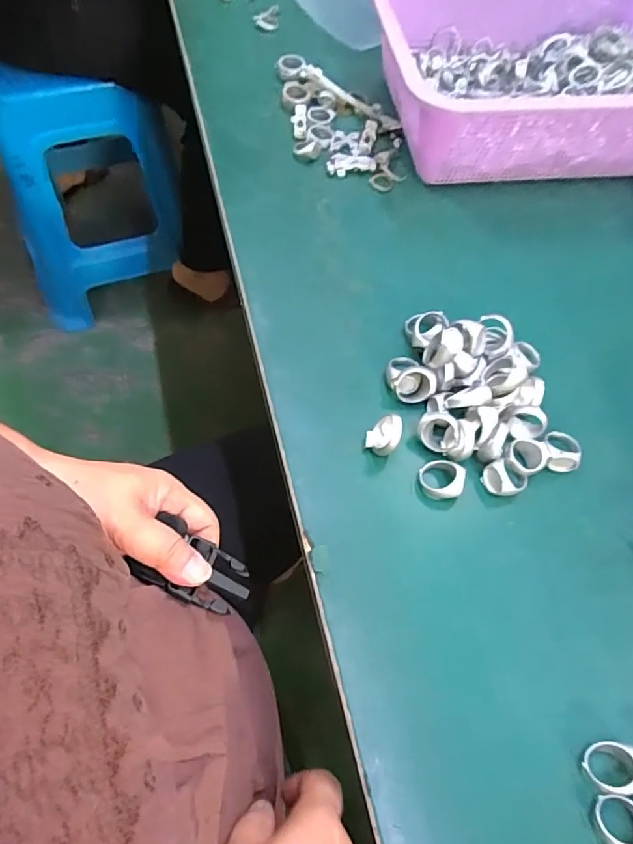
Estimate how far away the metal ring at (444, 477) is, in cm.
31.9
